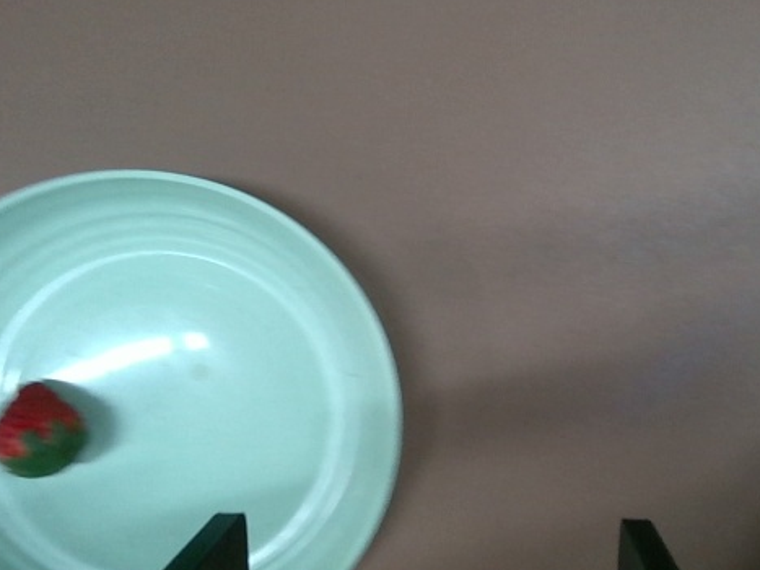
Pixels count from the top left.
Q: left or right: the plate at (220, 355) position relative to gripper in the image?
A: left
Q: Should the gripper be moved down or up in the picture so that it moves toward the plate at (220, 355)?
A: up
